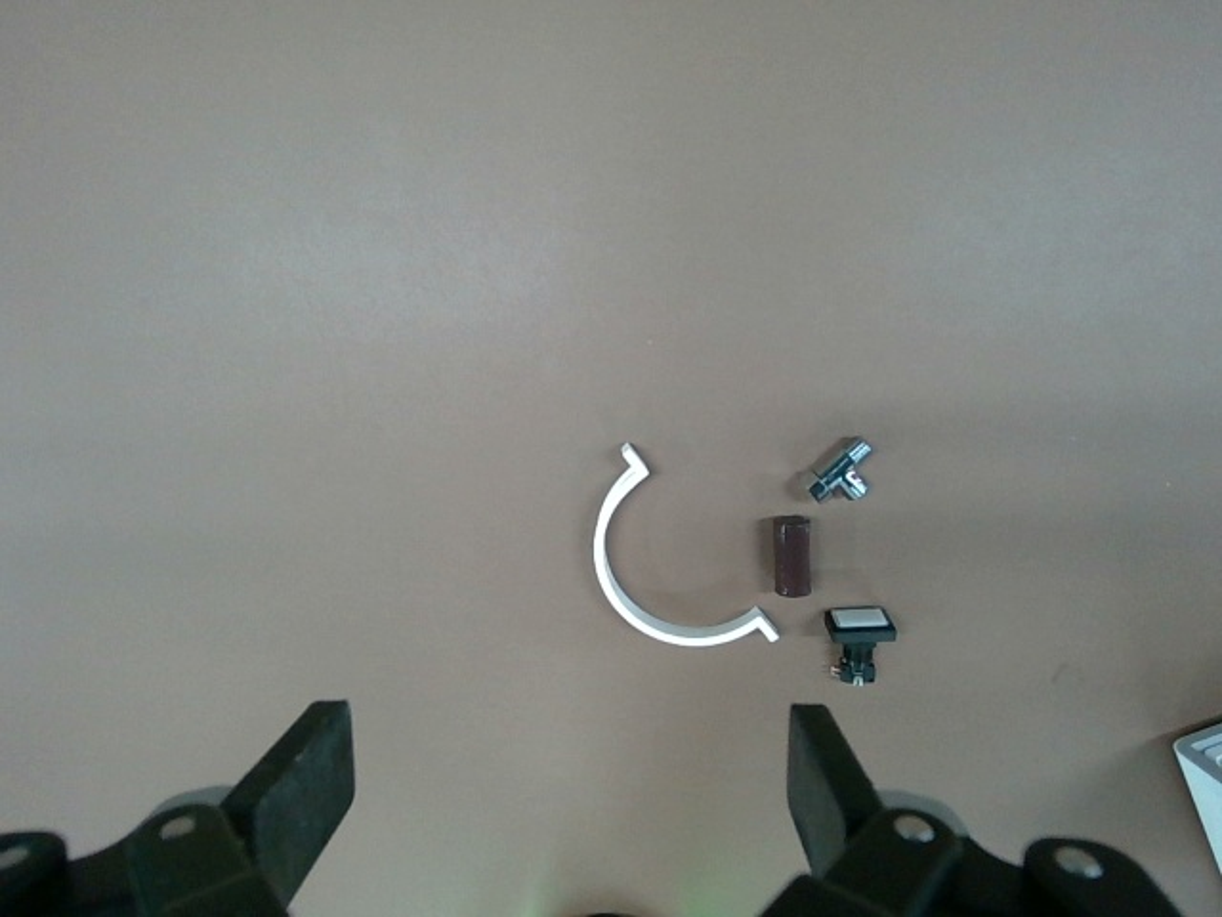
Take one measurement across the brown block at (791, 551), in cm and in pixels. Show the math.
Actual size ~ 6.4 cm
Edges: (791, 516), (791, 597)
Apparent size = 597 - 516 = 81 px
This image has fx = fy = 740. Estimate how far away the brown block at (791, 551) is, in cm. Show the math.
Distance from the camera = focal length * actual size / apparent size = 740 * 6.4 / 81 = 58.5 cm
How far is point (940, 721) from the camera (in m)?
0.629
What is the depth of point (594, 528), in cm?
61.1
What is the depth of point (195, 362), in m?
0.600
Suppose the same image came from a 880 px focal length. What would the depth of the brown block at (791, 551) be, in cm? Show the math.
Distance from the camera = focal length * actual size / apparent size = 880 * 6.4 / 81 = 69.5 cm
